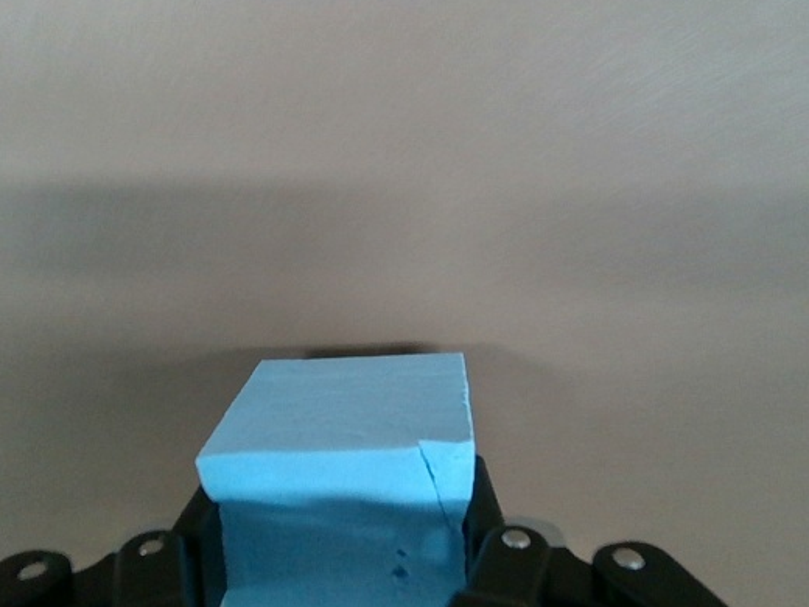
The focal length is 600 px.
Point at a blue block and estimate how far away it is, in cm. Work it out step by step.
Location: (335, 466)
Opposite edges: (220, 502), (470, 493)
Size in the image = sqrt((470 - 220)^2 + (502 - 493)^2) = 250 px
Physical size: about 5.5 cm
Depth = focal length * physical size / size in the image = 600 * 5.5 / 250 = 13.2 cm
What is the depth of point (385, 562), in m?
0.134
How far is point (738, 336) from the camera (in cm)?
19.3
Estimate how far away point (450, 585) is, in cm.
13.5
